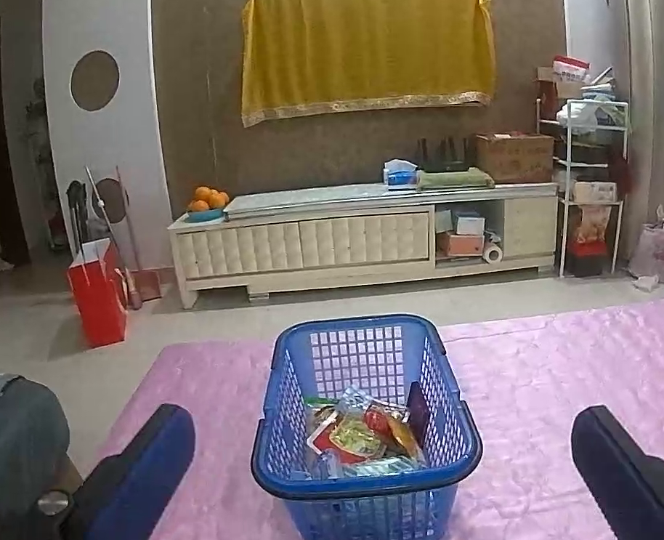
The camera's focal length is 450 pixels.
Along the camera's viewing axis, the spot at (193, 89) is 6 ft out.
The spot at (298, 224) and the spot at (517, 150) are 3 ft apart.
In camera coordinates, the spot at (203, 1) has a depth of 6 ft.
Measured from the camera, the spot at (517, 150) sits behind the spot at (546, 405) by 4 ft.
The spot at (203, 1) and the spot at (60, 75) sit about 3 ft from each other.
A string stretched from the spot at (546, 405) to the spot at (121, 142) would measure 7 ft.
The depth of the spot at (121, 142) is 7 ft.
